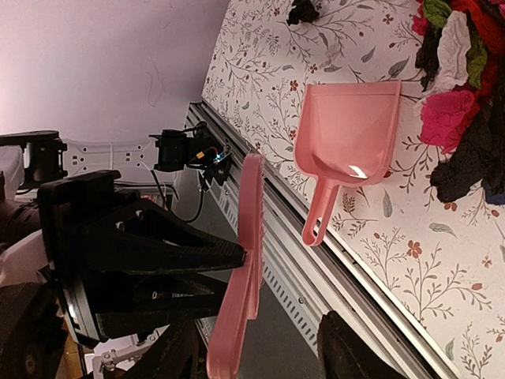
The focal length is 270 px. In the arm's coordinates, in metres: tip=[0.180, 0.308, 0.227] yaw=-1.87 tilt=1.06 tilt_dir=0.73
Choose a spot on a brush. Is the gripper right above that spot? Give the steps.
Brush: pixel (248, 262)
Where the gripper would land: (444, 241)
Error right in the image ≈ -0.032 m
Error up in the image ≈ 0.017 m, ignoring height (the point only appears below the landing spot because of the viewpoint)
Image right, in the arm's axes = (cos(yaw), sin(yaw)) = (cos(-1.87), sin(-1.87)) = (-0.295, -0.956)
Image up, in the arm's axes = (-sin(yaw), cos(yaw)) = (0.956, -0.295)
Move = error right × image right + error up × image up = -0.032 × (-0.295, -0.956) + 0.017 × (0.956, -0.295) = (0.026, 0.026) m
Target = tip + move = (0.180, 0.308) + (0.026, 0.026) = (0.206, 0.334) m
Distance to move = √(0.026² + 0.026²) = 0.037 m
Lined up (within 0.02 m)? 0.037 ≥ 0.02, so no
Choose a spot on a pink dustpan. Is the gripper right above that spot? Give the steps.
Pink dustpan: pixel (347, 142)
Where the gripper would land: (444, 241)
Error right in the image ≈ -0.117 m
Error up in the image ≈ 0.111 m
Image right, in the arm's axes = (cos(yaw), sin(yaw)) = (cos(-1.87), sin(-1.87)) = (-0.295, -0.956)
Image up, in the arm's axes = (-sin(yaw), cos(yaw)) = (0.956, -0.295)
Move = error right × image right + error up × image up = -0.117 × (-0.295, -0.956) + 0.111 × (0.956, -0.295) = (0.141, 0.079) m
Target = tip + move = (0.180, 0.308) + (0.141, 0.079) = (0.321, 0.387) m
Distance to move = √(0.141² + 0.079²) = 0.162 m
Lined up (within 0.02 m)? 0.162 ≥ 0.02, so no
